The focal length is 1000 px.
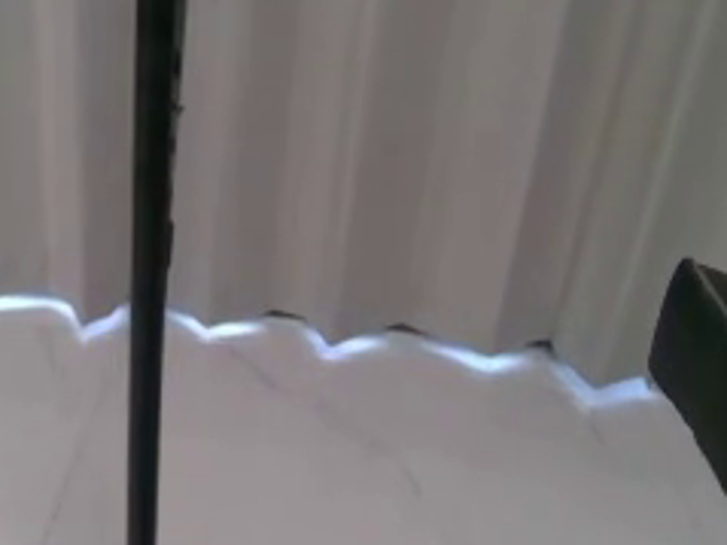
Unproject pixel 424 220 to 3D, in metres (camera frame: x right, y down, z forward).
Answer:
(0.079, -0.071, 1.425)

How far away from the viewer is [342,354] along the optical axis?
148.8cm

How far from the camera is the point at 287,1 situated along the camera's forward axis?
1.260m

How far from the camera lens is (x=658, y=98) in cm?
132.1

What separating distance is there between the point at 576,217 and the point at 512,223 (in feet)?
0.324

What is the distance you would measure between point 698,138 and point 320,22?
50.2 cm

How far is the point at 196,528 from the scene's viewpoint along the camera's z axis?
1.143 m

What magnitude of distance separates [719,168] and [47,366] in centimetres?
93.5

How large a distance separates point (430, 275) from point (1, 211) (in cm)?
63.2

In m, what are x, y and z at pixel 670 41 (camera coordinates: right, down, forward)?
(0.362, -0.277, 1.282)

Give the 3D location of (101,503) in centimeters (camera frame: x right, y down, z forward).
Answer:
(-31.3, 27.8, 114.8)

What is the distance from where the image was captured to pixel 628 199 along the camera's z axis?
1.400 m

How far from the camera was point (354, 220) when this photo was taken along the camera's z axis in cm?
140.5

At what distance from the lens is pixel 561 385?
59.57 inches

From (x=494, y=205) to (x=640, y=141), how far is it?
0.650ft

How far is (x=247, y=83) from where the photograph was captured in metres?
1.290

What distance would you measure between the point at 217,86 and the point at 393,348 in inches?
19.12

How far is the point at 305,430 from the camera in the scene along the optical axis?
1.331 metres
